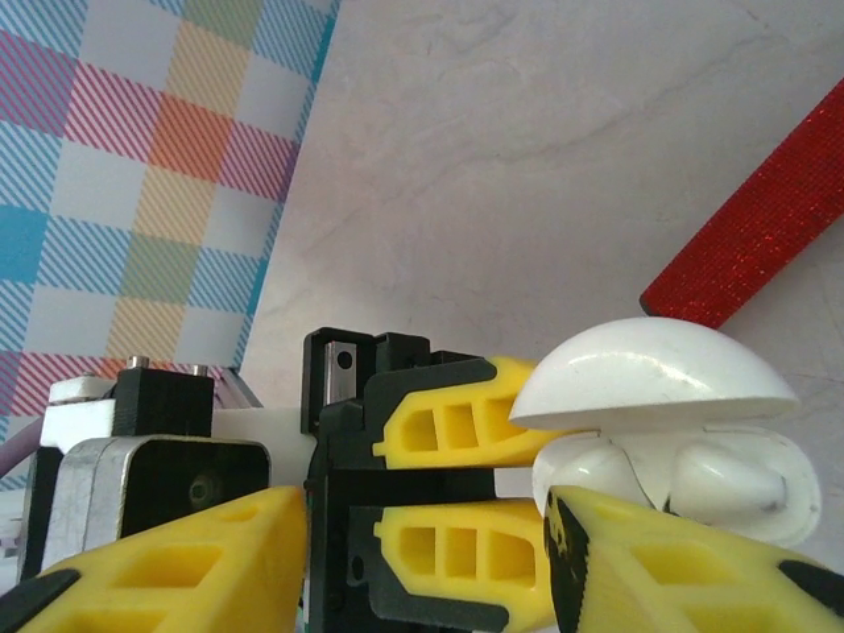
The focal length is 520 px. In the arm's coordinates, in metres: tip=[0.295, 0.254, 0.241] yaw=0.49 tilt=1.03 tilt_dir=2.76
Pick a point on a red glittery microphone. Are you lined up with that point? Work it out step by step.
Red glittery microphone: at (789, 201)
Going straight down, the gripper lands at: (522, 502)
Error right in the picture ≈ 0.033 m
Error up in the picture ≈ 0.115 m
Picture right, in the arm's axes = (cos(yaw), sin(yaw)) = (cos(0.49), sin(0.49)) = (0.882, 0.471)
Picture up, in the arm's axes = (-sin(yaw), cos(yaw)) = (-0.471, 0.882)
Move = error right · picture right + error up · picture up = 0.033 · (0.882, 0.471) + 0.115 · (-0.471, 0.882) = (-0.025, 0.117) m
Goal = tip + move = (0.295, 0.254) + (-0.025, 0.117) = (0.270, 0.371) m
Length of the move = √((-0.025)² + 0.117²) = 0.120 m
Lined up (within 0.02 m)? 0.120 ≥ 0.02, so no
